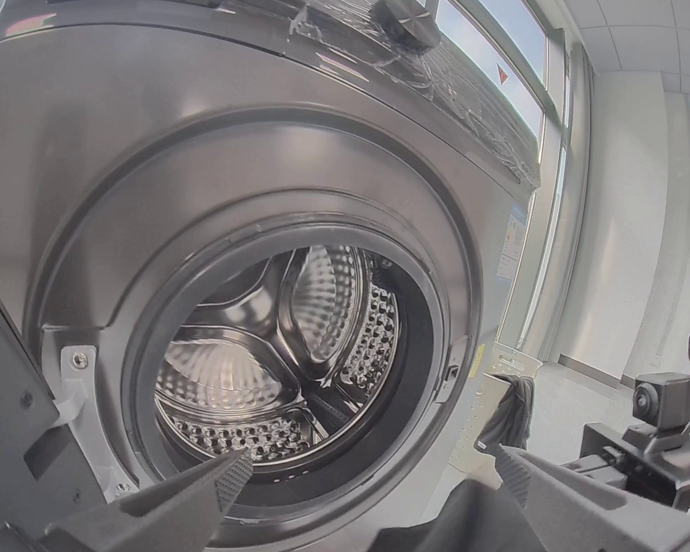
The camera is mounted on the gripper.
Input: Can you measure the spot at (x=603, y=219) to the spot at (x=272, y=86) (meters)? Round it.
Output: 2.50
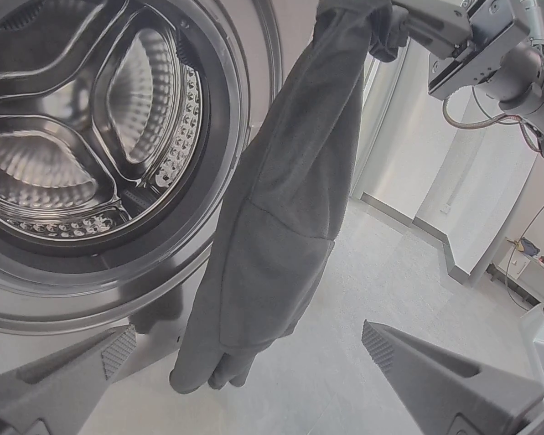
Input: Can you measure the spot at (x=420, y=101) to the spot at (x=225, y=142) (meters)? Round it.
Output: 2.32
